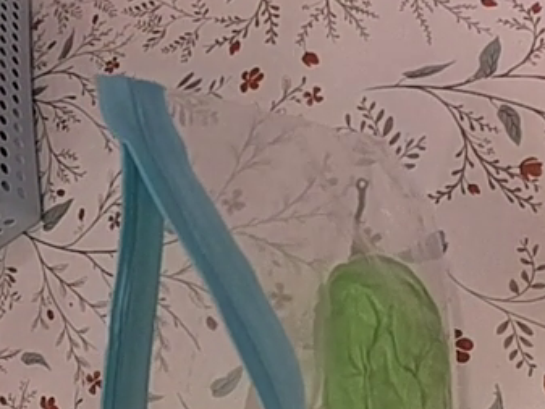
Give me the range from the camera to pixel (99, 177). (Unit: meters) I'd say 0.365 m.
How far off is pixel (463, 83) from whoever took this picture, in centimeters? Maybe 27.5 cm.
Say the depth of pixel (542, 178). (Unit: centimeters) 24.3 cm or so.
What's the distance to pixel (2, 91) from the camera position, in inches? 15.0 in.
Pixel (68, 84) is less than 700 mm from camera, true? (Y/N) Y
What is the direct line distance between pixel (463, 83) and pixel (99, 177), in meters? About 0.240 m apart.
